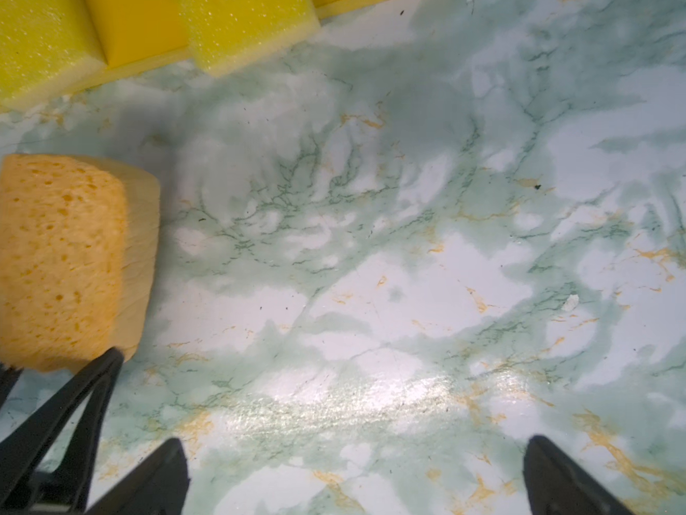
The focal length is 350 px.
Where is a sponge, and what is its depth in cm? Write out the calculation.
Location: (75, 206)
Edge pixels: (62, 367), (82, 156)
Size in pixels = √((82 - 62)² + (367 - 156)²) = 212 px
Real size ≈ 10.9 cm
Distance from the camera = focal length × real size / size in pixels = 350 × 10.9 / 212 = 18.0 cm
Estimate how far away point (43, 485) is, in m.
0.175
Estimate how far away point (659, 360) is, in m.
0.206
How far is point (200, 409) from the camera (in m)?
0.247
